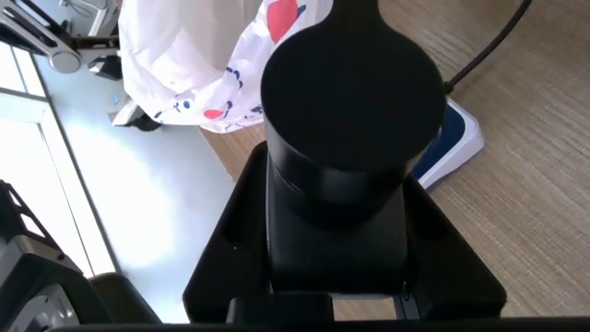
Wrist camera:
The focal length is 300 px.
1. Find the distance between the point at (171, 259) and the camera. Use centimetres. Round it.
161 cm
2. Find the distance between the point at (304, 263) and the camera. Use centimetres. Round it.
8 cm
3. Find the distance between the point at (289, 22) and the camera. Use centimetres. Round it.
18 cm
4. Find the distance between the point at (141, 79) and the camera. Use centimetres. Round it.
27 cm
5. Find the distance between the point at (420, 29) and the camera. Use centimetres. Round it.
25 cm
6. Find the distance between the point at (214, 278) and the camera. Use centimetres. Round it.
7 cm
